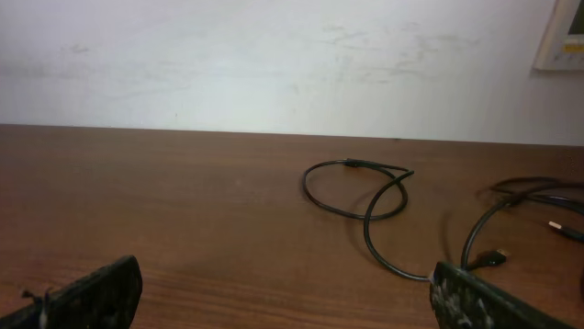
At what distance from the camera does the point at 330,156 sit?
0.544m

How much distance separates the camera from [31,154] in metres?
0.571

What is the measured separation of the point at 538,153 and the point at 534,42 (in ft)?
0.638

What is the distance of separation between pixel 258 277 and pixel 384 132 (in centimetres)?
41.5

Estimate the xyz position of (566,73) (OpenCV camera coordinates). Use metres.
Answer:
(0.469, -0.155, 0.512)

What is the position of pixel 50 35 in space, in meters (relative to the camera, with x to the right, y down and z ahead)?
(-0.504, -0.269, 0.609)

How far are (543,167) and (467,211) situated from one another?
0.219m

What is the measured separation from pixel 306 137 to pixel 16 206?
1.596 feet

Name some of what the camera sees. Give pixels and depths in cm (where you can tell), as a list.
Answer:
- small plug (498,254): 32.3 cm
- looped cable (374,164)

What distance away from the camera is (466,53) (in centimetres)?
51.9

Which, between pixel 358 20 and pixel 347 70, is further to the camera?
pixel 347 70

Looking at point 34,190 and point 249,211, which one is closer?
point 249,211

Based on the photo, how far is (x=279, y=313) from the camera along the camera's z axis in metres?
0.273

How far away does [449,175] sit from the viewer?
479 millimetres

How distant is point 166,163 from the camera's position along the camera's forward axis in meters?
0.532

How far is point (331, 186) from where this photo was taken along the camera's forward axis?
45.9cm

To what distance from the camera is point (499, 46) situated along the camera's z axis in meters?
0.506

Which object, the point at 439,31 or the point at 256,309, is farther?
the point at 439,31
